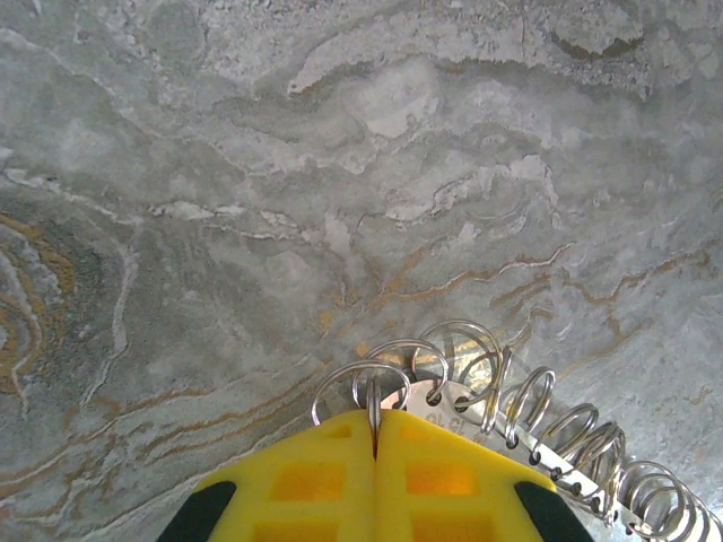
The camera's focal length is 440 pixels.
Is pixel (604, 379) nearer to the camera than pixel (88, 127), or the other way round?
Pixel (88, 127) is closest.
How far do you reckon pixel (88, 127) is from pixel (502, 57)? (Unit: centimeters) Round it.
Approximately 10 cm.
please estimate depth for pixel (401, 238)
(Unit: centimeters) Round it.
Estimated at 11 cm.
